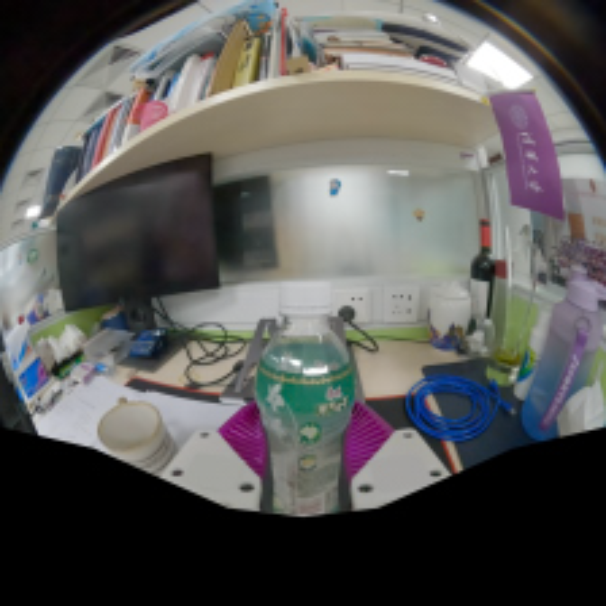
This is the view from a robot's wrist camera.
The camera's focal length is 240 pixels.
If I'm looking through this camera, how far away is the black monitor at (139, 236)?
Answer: 442 millimetres
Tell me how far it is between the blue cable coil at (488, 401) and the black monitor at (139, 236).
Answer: 764 millimetres
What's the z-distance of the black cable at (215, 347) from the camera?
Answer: 556 millimetres
